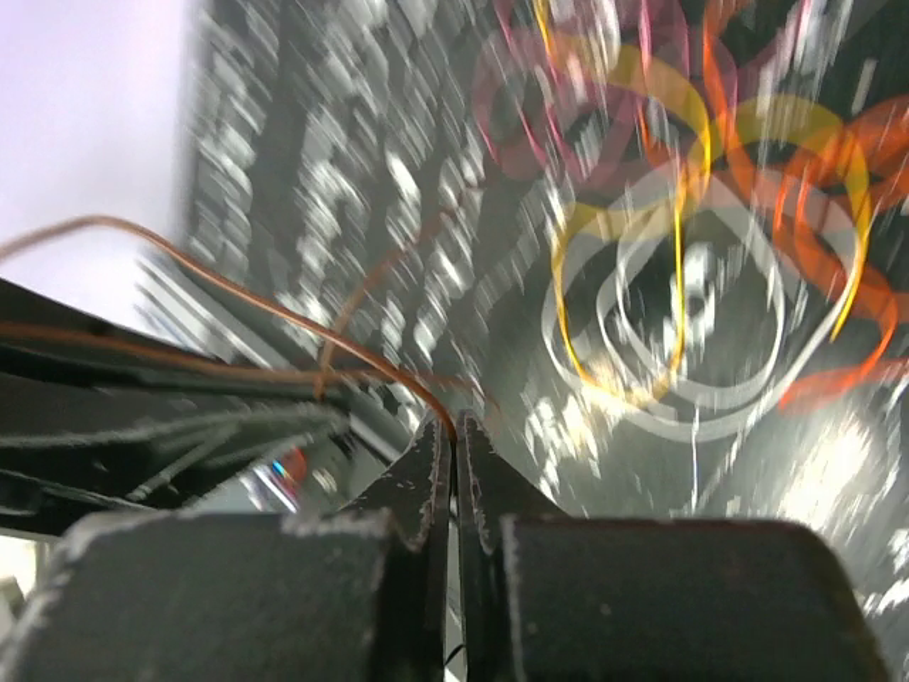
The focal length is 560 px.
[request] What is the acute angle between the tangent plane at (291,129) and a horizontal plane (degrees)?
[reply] 0
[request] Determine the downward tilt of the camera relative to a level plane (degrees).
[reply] 50
